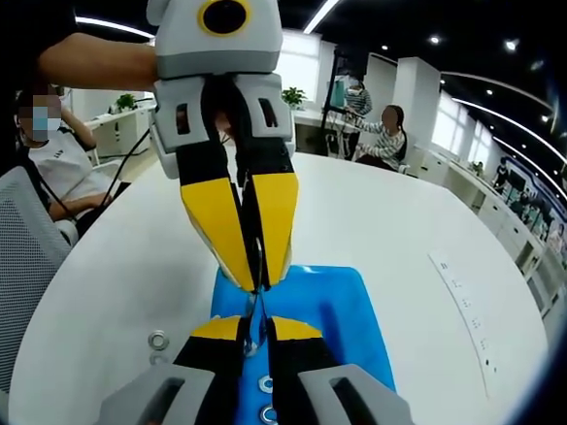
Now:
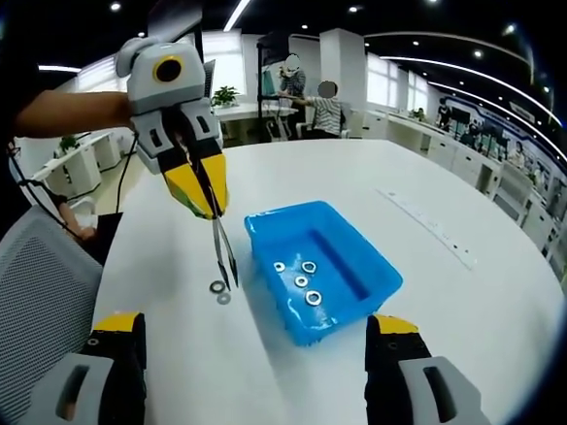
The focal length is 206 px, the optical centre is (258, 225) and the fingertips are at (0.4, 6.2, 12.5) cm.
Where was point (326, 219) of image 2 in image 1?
[351, 297]
